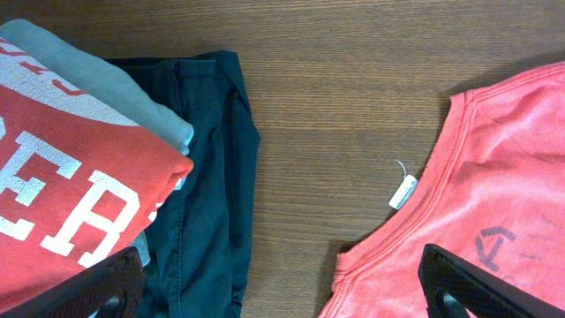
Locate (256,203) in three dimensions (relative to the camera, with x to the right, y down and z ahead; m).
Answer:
(-0.025, 0.040, 0.262)

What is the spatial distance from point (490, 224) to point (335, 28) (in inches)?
8.69

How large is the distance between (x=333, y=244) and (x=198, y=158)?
0.454ft

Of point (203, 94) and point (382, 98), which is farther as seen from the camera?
point (382, 98)

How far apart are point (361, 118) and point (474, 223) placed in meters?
0.132

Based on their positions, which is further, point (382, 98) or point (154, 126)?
point (382, 98)

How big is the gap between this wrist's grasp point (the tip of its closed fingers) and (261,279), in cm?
17.9

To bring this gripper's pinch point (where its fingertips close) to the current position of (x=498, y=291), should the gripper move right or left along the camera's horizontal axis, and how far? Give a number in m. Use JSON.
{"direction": "right", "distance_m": 0.049}

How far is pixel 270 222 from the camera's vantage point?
0.853ft

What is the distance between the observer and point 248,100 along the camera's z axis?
0.269 metres

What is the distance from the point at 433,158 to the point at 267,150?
5.84 inches

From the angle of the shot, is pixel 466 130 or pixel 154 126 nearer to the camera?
pixel 154 126

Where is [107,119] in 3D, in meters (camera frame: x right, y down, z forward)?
(-0.108, -0.025, 0.174)

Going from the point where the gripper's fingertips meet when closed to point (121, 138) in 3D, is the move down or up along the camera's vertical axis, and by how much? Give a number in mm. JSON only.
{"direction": "up", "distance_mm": 47}

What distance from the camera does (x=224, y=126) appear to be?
0.253m

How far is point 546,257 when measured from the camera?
9.37 inches

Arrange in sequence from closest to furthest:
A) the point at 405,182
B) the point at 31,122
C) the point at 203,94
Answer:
the point at 31,122, the point at 203,94, the point at 405,182

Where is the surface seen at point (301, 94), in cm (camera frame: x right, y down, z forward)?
(1.6, -6.0, 26.6)

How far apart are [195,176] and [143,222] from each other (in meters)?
0.060

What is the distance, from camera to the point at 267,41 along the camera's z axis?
272mm

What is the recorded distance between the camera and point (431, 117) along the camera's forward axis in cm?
25.6

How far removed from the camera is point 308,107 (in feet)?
0.868

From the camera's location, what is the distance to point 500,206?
242 millimetres

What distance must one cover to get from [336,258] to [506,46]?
244 millimetres

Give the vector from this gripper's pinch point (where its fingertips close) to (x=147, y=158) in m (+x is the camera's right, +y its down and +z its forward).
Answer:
(-0.083, -0.035, 0.082)

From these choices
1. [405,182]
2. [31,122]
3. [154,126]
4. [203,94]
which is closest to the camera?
[31,122]

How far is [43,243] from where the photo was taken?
0.157 meters
